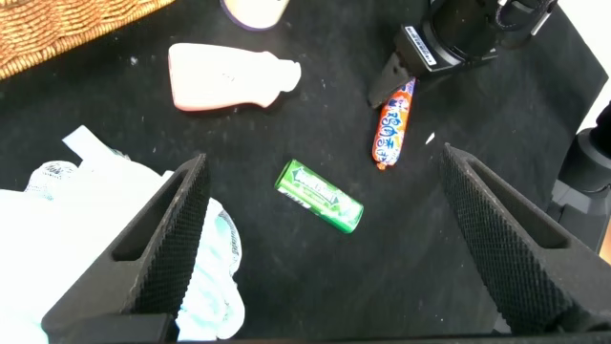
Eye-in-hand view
What does the pink bottle at (223, 76) measure across? Answer: 4.6 cm
